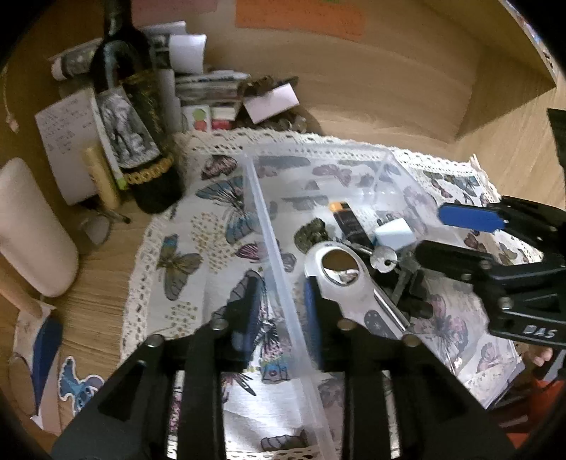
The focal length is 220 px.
pixel <231, 360> depth from viewpoint: 6.6 centimetres
pixel <396, 284> vs pixel <335, 206> closest: pixel <396, 284>
further back: pixel <155, 260> or pixel <249, 218>: pixel <249, 218>
pixel <115, 259> observed depth: 18.8 centimetres
lens-to-pixel <126, 199> distance: 24.2 centimetres
pixel <396, 284>–pixel <126, 199> distance: 33.9 centimetres
pixel <155, 260> → pixel <249, 218> length: 10.6 centimetres
pixel <115, 259>–pixel <335, 206> distance: 25.6 centimetres
